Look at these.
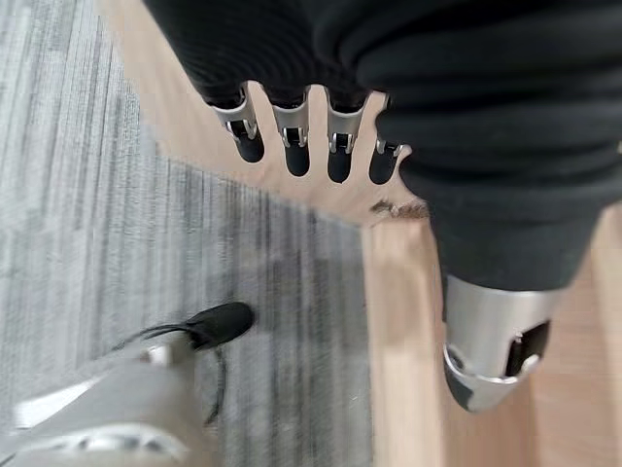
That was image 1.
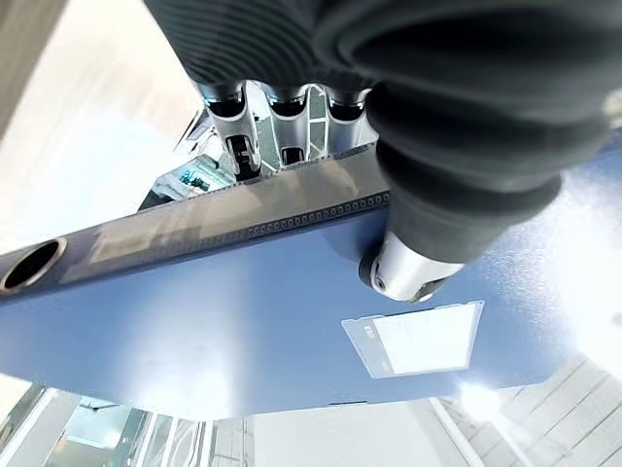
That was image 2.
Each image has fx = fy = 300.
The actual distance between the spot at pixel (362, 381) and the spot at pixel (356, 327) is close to 0.078 metres.
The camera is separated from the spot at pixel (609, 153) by 0.083 metres.
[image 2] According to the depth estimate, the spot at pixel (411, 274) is 0.081 metres from the camera.
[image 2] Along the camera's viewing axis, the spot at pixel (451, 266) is 0.073 metres out.
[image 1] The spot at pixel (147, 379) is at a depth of 0.219 metres.
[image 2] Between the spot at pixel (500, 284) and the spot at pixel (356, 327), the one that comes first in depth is the spot at pixel (500, 284).
